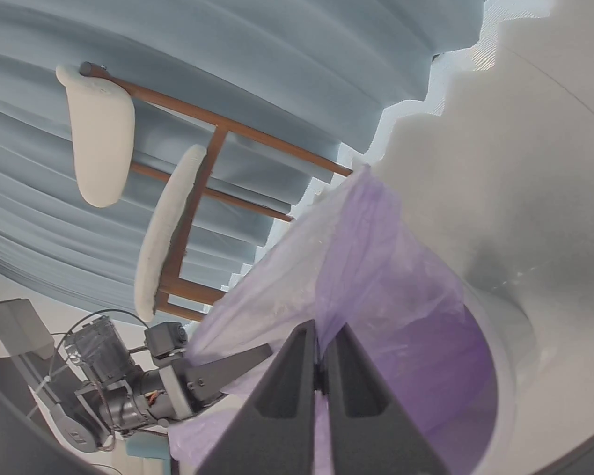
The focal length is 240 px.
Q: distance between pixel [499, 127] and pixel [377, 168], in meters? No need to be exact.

0.31 m

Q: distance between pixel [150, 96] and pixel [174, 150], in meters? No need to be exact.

0.24 m

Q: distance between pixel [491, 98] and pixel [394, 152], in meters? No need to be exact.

0.25 m

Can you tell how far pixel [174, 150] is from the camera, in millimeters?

662 mm

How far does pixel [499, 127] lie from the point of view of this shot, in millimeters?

309 mm

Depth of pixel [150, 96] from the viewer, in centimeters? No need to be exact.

43 cm

